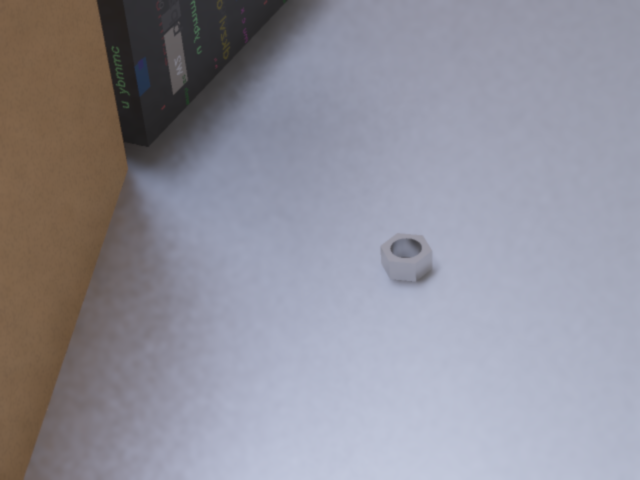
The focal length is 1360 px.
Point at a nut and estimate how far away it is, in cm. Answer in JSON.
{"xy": [406, 249], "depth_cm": 38.7}
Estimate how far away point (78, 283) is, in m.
0.378
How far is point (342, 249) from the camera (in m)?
0.394
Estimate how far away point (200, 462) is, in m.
0.332
